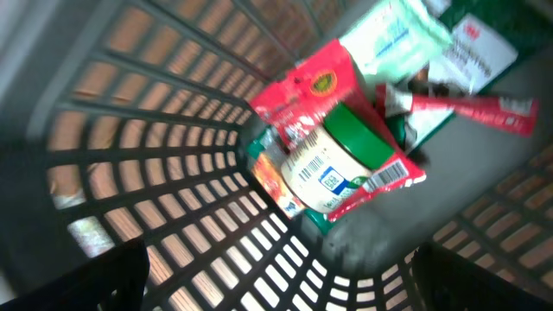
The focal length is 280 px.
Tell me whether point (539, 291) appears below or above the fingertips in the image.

below

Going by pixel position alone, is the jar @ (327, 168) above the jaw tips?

yes

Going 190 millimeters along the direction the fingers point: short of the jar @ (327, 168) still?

no

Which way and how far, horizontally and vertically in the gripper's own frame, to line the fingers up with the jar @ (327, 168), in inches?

right by 1.6 inches, then down by 1.5 inches

